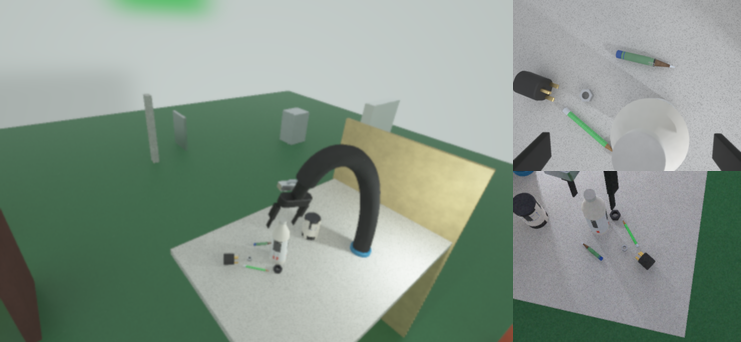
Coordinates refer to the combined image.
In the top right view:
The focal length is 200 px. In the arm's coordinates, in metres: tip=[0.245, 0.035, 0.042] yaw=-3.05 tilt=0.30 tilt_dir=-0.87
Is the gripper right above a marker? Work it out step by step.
Marker: at (641, 59)
Where the gripper would land: (641, 131)
Error right in the image ≈ -0.013 m
Error up in the image ≈ 0.090 m
Image right, in the arm's axes = (cos(yaw), sin(yaw)) = (cos(-3.05), sin(-3.05)) = (-0.996, -0.091)
Image up, in the arm's axes = (-sin(yaw), cos(yaw)) = (0.091, -0.996)
Move = error right · image right + error up · image up = -0.013 · (-0.996, -0.091) + 0.090 · (0.091, -0.996) = (0.021, -0.088) m
Target = tip + move = (0.245, 0.035) + (0.021, -0.088) = (0.266, -0.053) m
Length of the move = √(0.021² + (-0.088)²) = 0.090 m
Lined up (within 0.02 m)? 0.090 ≥ 0.02, so no
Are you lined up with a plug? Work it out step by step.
Plug: at (533, 86)
Where the gripper would land: (641, 131)
Error right in the image ≈ -0.170 m
Error up in the image ≈ 0.049 m
Image right, in the arm's axes = (cos(yaw), sin(yaw)) = (cos(-3.05), sin(-3.05)) = (-0.996, -0.091)
Image up, in the arm's axes = (-sin(yaw), cos(yaw)) = (0.091, -0.996)
Move = error right · image right + error up · image up = -0.170 · (-0.996, -0.091) + 0.049 · (0.091, -0.996) = (0.174, -0.033) m
Target = tip + move = (0.245, 0.035) + (0.174, -0.033) = (0.419, 0.002) m
Length of the move = √(0.174² + (-0.033)²) = 0.177 m
Lined up (within 0.02 m)? 0.177 ≥ 0.02, so no
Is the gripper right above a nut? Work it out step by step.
Nut: at (582, 95)
Where the gripper would land: (641, 131)
Error right in the image ≈ -0.108 m
Error up in the image ≈ 0.035 m
Image right, in the arm's axes = (cos(yaw), sin(yaw)) = (cos(-3.05), sin(-3.05)) = (-0.996, -0.091)
Image up, in the arm's axes = (-sin(yaw), cos(yaw)) = (0.091, -0.996)
Move = error right · image right + error up · image up = -0.108 · (-0.996, -0.091) + 0.035 · (0.091, -0.996) = (0.111, -0.025) m
Target = tip + move = (0.245, 0.035) + (0.111, -0.025) = (0.356, 0.010) m
Length of the move = √(0.111² + (-0.025)²) = 0.114 m
Lined up (within 0.02 m)? 0.114 ≥ 0.02, so no
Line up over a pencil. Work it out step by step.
Pencil: at (587, 129)
Where the gripper would land: (641, 131)
Error right in the image ≈ -0.099 m
Error up in the image ≈ -0.018 m
Image right, in the arm's axes = (cos(yaw), sin(yaw)) = (cos(-3.05), sin(-3.05)) = (-0.996, -0.091)
Image up, in the arm's axes = (-sin(yaw), cos(yaw)) = (0.091, -0.996)
Move = error right · image right + error up · image up = -0.099 · (-0.996, -0.091) + (-0.018) · (0.091, -0.996) = (0.097, 0.027) m
Target = tip + move = (0.245, 0.035) + (0.097, 0.027) = (0.342, 0.062) m
Length of the move = √(0.097² + 0.027²) = 0.101 m
Lined up before the move (within 0.02 m)? 0.101 ≥ 0.02, so no
